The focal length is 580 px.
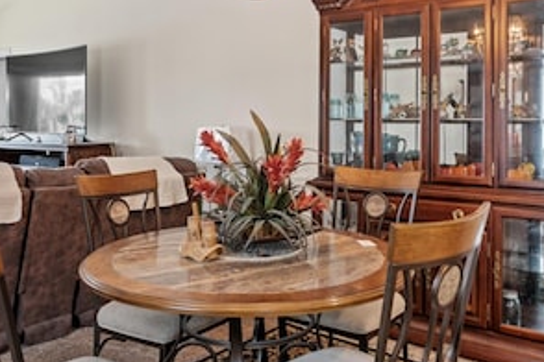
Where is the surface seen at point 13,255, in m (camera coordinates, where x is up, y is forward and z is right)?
(-0.38, 3.00, -1.33)

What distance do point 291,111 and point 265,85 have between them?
0.35 m

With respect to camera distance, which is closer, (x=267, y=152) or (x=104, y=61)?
(x=267, y=152)

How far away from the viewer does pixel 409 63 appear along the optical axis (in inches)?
130

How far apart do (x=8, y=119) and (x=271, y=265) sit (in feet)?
19.2

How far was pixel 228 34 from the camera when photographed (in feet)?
15.8

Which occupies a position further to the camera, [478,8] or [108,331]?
[478,8]

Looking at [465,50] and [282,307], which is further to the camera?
[465,50]

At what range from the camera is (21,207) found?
295 cm

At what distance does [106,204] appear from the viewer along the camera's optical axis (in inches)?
117

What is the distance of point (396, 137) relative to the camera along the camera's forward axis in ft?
11.2

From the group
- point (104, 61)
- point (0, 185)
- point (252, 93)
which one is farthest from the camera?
point (104, 61)

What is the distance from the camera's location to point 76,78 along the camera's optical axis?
19.6 ft

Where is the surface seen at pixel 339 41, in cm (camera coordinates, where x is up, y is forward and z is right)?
(88, 355, 42)

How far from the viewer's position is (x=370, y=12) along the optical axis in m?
3.33

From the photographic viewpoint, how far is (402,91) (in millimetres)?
3369

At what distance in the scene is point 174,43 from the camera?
5.28 metres

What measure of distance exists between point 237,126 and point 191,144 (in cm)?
68

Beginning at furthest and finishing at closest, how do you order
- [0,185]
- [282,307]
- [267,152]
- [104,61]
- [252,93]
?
[104,61] > [252,93] > [0,185] > [267,152] > [282,307]

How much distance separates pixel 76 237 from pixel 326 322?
157 centimetres

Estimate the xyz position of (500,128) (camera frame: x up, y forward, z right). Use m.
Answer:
(0.28, 2.99, 1.18)

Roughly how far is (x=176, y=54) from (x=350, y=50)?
224 cm

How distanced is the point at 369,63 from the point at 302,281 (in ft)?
6.45
